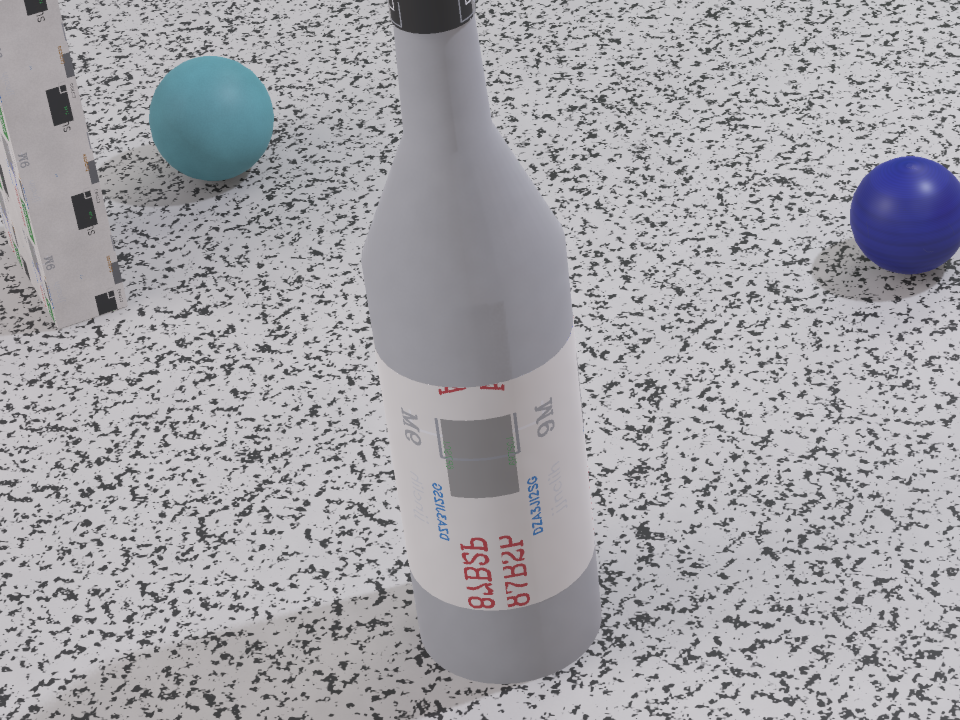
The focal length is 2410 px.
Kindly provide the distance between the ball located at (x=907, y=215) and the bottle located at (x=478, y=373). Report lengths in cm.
33.3

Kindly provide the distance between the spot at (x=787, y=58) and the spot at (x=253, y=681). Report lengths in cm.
54.1

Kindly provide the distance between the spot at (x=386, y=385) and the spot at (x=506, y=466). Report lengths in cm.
5.4

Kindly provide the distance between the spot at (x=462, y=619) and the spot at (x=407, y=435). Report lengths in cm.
8.9

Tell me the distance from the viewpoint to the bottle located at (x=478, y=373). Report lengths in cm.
87.8

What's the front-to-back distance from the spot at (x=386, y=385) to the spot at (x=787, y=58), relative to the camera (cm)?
44.3

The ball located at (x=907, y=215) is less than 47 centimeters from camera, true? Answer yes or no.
No.

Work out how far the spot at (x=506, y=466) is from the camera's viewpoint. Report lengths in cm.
90.4

